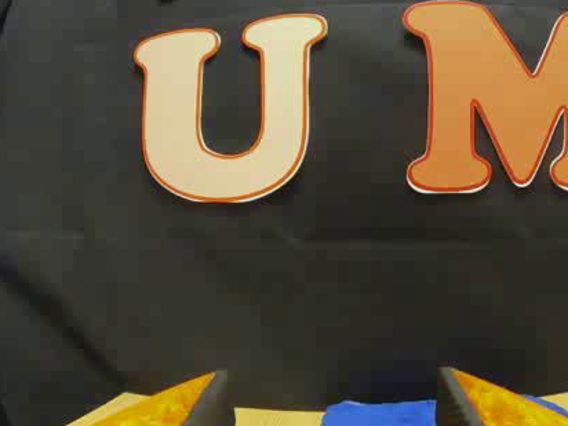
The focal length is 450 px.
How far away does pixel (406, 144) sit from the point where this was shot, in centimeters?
I'd estimate 55.0cm.
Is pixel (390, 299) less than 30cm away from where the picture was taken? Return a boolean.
false
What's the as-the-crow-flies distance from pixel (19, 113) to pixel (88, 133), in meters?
Roughly 0.153m.
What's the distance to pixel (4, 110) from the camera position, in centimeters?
It's 62.5cm away.
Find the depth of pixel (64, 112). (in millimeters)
Estimated at 616mm.
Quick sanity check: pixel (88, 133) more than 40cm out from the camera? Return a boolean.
true
